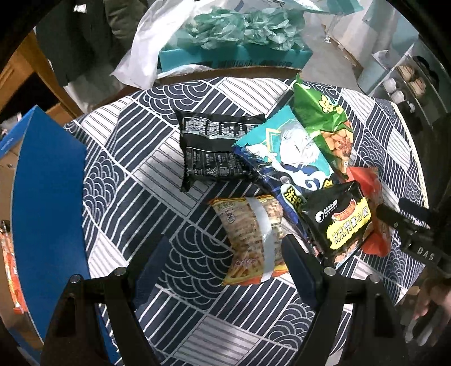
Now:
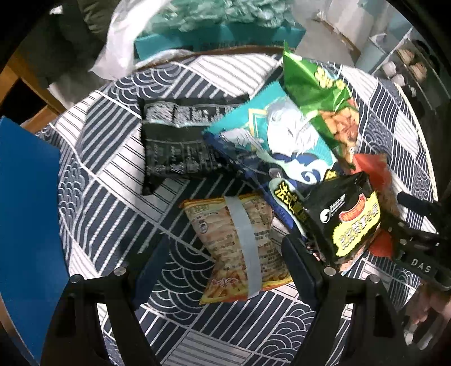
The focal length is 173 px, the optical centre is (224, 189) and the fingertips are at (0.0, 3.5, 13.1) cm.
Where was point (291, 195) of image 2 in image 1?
[297, 198]
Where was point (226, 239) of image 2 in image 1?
[250, 227]
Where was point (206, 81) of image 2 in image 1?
[229, 100]
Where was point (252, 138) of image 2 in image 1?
[269, 151]
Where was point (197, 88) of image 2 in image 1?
[221, 105]
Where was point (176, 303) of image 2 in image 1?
[197, 288]
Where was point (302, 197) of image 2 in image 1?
[305, 200]
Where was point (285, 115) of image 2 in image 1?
[294, 134]
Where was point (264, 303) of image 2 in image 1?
[273, 289]
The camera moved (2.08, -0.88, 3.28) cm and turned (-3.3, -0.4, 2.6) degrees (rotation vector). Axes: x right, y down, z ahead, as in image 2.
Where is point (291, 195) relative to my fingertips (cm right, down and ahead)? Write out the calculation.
In image 1: (297, 198)
Lens distortion: too large to triangulate
Depth ≈ 12.6 cm
Right of the camera ≈ 5.2 cm
Down from the camera ≈ 0.5 cm
From the fingertips = (right, down, depth) - fingertips = (5.2, 0.5, 12.6) - (0.0, 3.5, 13.1) = (5.2, -3.0, -0.5) cm
Between the fingers? no
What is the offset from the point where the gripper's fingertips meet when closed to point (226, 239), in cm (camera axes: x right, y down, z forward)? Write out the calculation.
In image 1: (250, 227)
Lens distortion: small
Without the rotation = (250, 227) rotated by (3.3, 0.4, -2.6) degrees = (252, 215)
Shift in x = 252 - 226 = 26 px
Pixels from centre = 252 - 224 = 28 px
Depth = (focal length × move right - pixels from centre × move ahead) / shift = (173 × 2.08 - 28 × 3.28) / 26 = (359.84 - 91.84) / 26 = 268 / 26 = 10.3 cm
Right of the camera = (x - centre x) × depth / focal length = (226 - 224) × 10.3 / 173 = 0.1 cm
Down from the camera = (y - centre y) × depth / focal length = (239 - 189) × 10.3 / 173 = 3.0 cm
From the fingertips = (right, down, depth) - fingertips = (0.1, 3.0, 10.3) - (0.0, 3.5, 13.1) = (0.1, -0.5, -2.8) cm
Between the fingers? maybe
